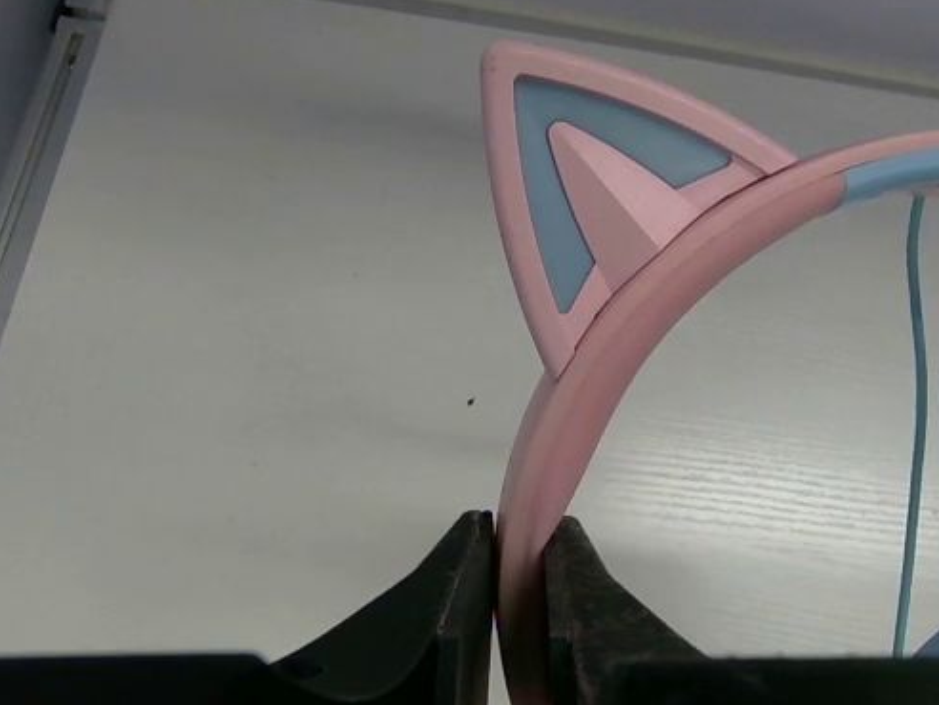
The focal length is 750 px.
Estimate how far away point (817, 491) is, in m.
0.43
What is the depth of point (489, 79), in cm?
11.8
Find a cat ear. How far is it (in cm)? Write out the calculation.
Pixel: (609, 159)
Endpoints: (485, 58), (659, 251)
Span in the image = sqrt((659 - 485)^2 + (251 - 58)^2) = 260 px
Real span: about 4.1 cm
Distance = focal length * real span / span in the image = 750 * 4.1 / 260 = 11.8 cm
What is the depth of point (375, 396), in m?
0.43
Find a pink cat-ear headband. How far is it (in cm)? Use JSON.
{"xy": [634, 192], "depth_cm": 12.2}
